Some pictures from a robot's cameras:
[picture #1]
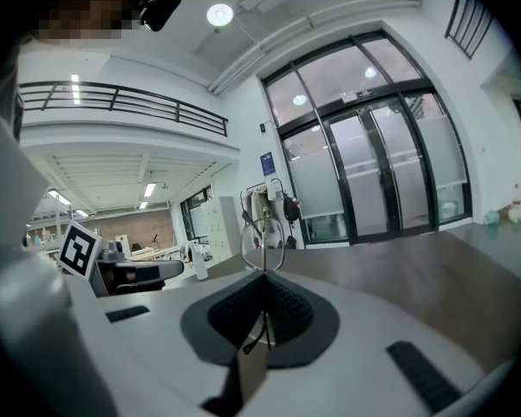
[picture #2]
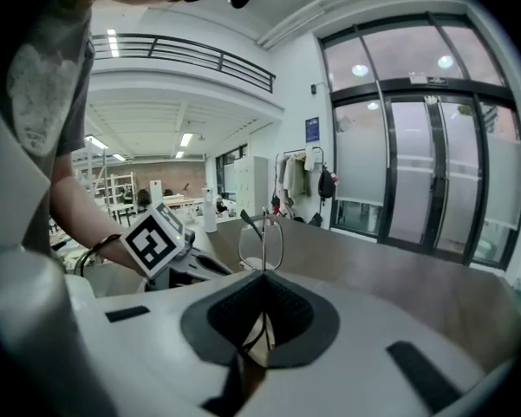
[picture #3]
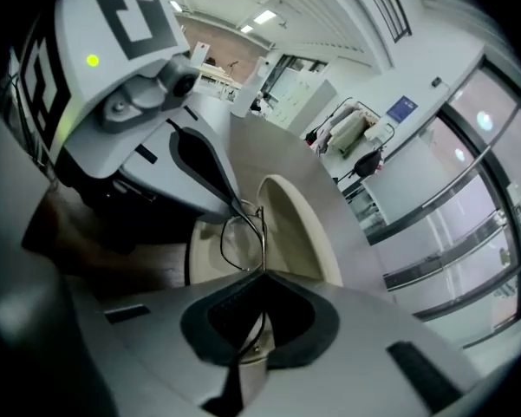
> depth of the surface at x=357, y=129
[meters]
1.34 m.
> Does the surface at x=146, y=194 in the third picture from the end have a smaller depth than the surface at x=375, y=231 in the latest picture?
No.
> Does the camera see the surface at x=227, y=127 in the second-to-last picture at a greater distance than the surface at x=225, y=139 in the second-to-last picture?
No.
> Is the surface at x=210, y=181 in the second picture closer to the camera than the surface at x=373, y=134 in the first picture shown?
No.
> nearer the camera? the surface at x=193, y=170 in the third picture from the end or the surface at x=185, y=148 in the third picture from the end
The surface at x=185, y=148 in the third picture from the end.
